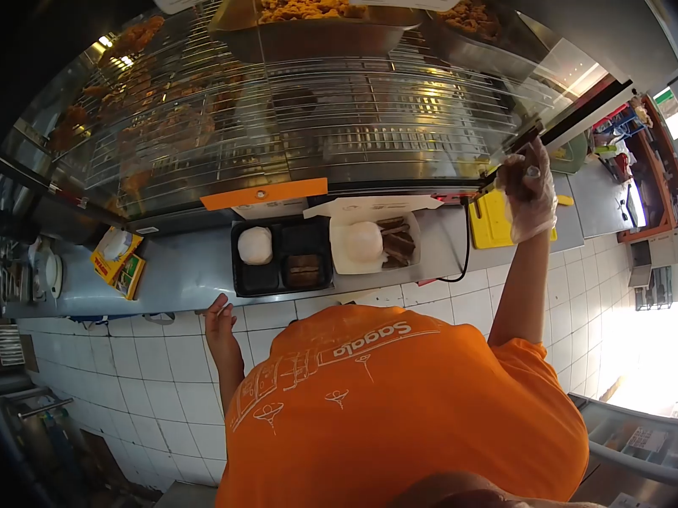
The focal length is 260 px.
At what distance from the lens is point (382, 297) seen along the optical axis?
1.437 meters

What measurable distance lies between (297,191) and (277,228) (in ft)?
0.610

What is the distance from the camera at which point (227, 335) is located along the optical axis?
15.06 inches

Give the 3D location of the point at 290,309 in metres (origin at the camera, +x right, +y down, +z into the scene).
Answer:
(-0.261, 0.297, 1.354)

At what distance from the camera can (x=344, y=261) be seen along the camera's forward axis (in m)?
0.539

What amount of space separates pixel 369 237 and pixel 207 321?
1.183ft

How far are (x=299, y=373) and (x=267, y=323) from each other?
1.209 meters

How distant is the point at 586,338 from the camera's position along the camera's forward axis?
1372mm

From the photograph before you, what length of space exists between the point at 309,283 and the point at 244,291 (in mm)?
145

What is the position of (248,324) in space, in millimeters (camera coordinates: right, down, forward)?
(-502, 388, 1346)

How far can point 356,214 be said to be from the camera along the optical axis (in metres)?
0.568

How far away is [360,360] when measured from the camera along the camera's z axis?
0.217 m

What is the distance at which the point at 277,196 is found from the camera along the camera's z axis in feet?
1.332

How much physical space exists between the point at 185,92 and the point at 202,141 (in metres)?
0.142

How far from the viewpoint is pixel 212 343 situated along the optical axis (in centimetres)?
37.8

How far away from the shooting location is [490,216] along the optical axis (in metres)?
0.622

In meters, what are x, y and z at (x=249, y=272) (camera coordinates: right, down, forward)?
(-0.204, 0.042, 0.569)
